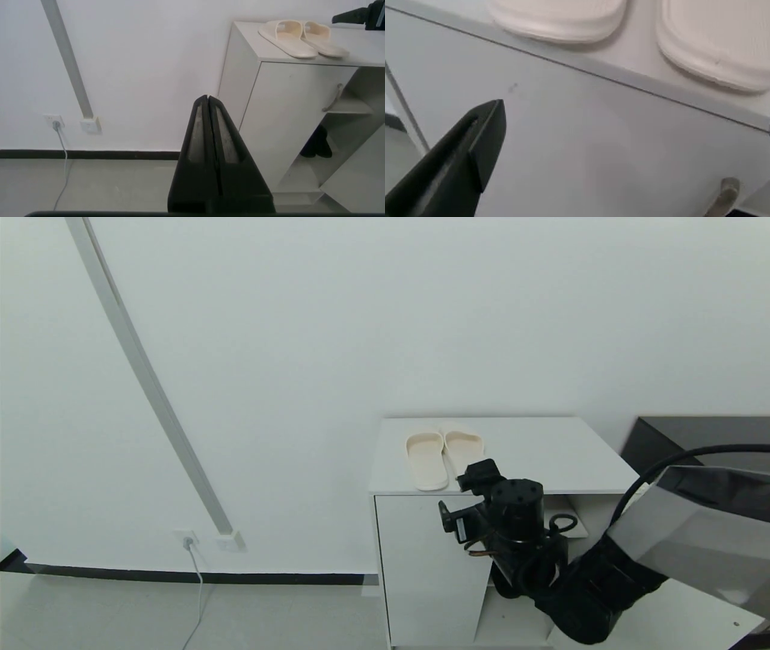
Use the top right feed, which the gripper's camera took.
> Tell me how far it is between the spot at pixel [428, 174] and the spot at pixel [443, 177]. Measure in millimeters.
Just about 4 millimeters.
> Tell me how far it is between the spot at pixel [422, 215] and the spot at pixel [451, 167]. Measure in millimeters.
Just about 17 millimeters.
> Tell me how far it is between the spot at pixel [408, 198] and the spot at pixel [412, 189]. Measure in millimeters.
Just about 2 millimeters.
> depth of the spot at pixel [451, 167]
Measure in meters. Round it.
I'd say 0.09 meters.
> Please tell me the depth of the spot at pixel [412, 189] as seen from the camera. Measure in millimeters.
Roughly 84 millimeters from the viewpoint.
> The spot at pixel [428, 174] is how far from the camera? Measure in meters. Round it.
It's about 0.09 meters away.
